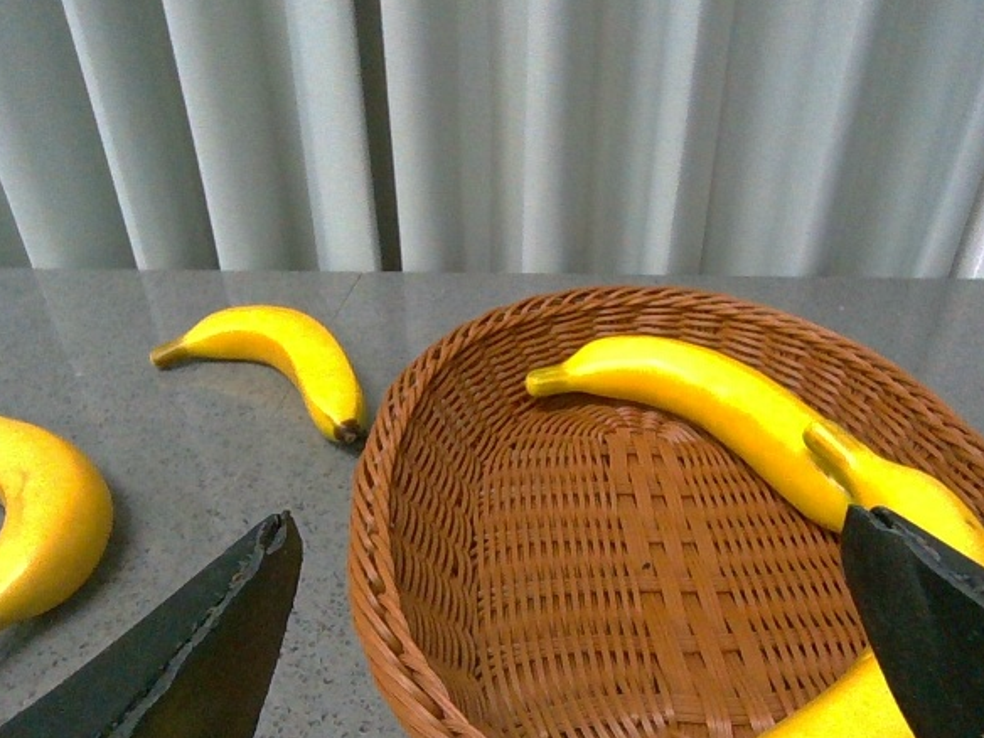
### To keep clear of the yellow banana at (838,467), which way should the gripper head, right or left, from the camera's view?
left

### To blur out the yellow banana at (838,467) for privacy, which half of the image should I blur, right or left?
right

